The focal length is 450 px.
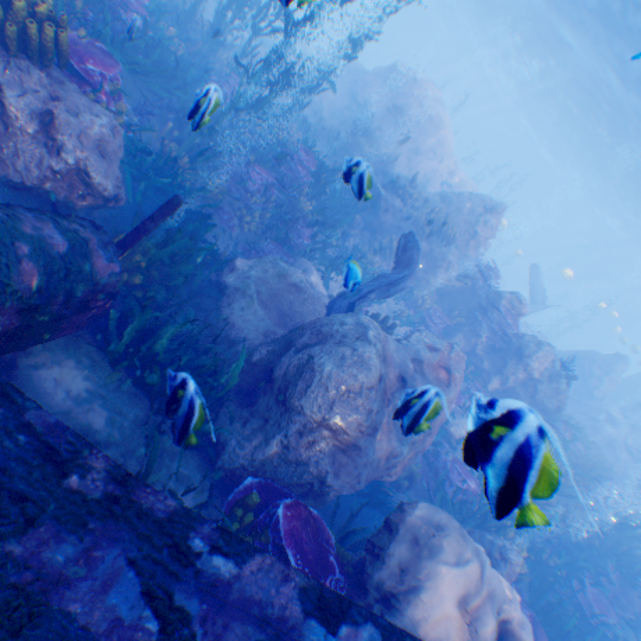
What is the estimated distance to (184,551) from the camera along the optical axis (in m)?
3.51

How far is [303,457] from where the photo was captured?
6.19 metres

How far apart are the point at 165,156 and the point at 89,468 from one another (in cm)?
763

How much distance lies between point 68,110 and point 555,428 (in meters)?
14.8

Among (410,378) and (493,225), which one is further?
(493,225)

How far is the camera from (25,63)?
17.8 feet

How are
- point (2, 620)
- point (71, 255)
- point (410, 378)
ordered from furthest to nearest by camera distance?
point (410, 378) > point (71, 255) > point (2, 620)

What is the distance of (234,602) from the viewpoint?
3.33m

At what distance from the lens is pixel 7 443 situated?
346 centimetres

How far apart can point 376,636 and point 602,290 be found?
5880cm

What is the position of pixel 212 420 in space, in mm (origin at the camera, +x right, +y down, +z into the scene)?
(-1523, 1392, 6120)

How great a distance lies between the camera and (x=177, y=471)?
17.3 feet

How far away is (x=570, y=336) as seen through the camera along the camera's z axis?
5598cm

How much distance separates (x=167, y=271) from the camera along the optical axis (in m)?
7.79

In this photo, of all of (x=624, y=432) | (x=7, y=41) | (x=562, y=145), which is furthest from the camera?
(x=562, y=145)

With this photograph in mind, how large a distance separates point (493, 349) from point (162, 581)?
13.4 m

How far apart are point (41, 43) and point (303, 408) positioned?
577cm

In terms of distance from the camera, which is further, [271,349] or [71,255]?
[271,349]

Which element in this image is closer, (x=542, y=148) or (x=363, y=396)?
(x=363, y=396)

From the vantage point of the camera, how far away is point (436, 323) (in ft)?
47.5

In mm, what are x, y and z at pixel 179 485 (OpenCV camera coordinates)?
(-1679, 1946, 5136)

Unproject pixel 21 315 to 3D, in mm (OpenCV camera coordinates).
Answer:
(-2785, -44, 3954)

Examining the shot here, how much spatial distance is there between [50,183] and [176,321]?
267cm
